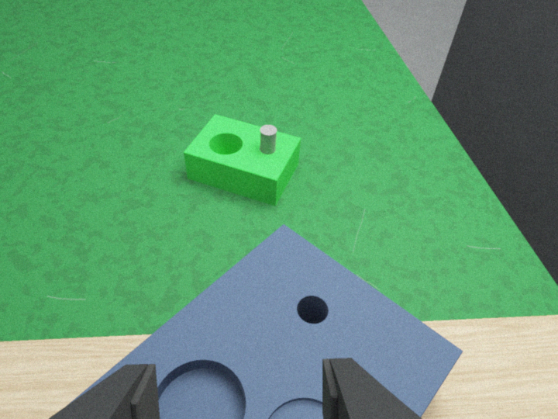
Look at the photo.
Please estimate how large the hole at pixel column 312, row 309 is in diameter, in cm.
1.8
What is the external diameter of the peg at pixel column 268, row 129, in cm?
1.4
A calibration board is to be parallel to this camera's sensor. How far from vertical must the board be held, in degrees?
48
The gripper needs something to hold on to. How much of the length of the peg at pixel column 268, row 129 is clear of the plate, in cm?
2.0
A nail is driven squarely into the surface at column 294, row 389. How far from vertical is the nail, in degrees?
0
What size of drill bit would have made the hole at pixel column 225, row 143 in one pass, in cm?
2.9
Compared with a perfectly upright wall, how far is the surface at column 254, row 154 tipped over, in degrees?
90
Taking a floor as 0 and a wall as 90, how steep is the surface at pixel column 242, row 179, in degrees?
90
